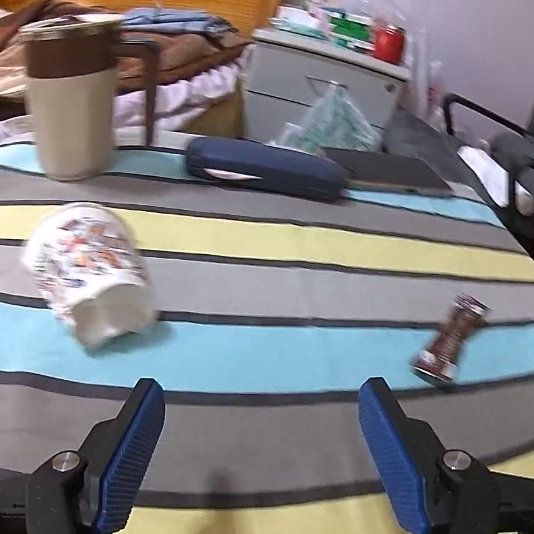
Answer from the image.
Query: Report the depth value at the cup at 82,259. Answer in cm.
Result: Somewhere near 17.5 cm.
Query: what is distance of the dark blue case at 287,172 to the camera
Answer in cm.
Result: Roughly 32.0 cm.
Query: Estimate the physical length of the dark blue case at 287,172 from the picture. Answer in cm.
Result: Somewhere around 14.3 cm.
